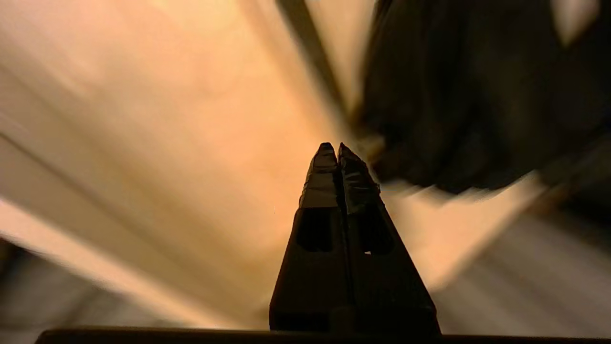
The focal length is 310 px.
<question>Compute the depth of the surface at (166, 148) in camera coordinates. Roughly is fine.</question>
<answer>30 cm</answer>
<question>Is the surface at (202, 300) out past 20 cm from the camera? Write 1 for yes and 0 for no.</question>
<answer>1</answer>
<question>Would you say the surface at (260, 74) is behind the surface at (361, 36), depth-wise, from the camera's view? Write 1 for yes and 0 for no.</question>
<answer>1</answer>
